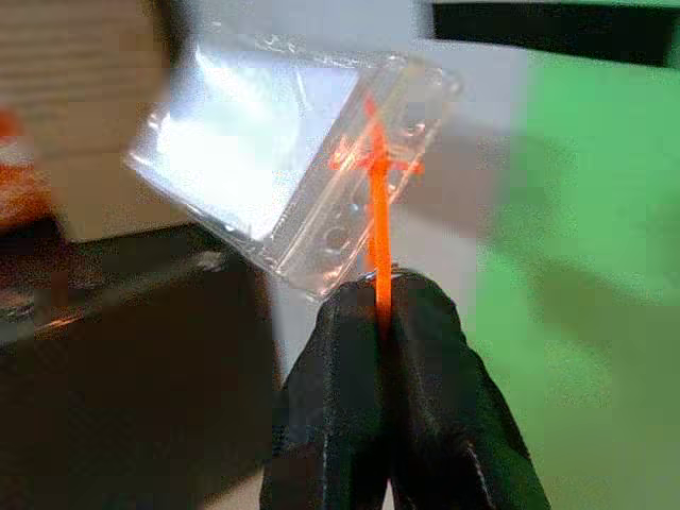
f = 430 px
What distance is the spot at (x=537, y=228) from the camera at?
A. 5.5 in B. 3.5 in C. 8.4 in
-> C.
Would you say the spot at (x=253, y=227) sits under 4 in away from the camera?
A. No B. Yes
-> A.
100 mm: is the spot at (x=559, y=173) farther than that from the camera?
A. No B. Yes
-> B.
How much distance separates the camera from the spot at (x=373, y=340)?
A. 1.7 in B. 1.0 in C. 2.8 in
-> C.
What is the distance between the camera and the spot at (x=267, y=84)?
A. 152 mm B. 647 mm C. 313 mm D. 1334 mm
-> A.
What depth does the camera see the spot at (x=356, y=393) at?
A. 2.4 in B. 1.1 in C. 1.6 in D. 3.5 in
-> A.
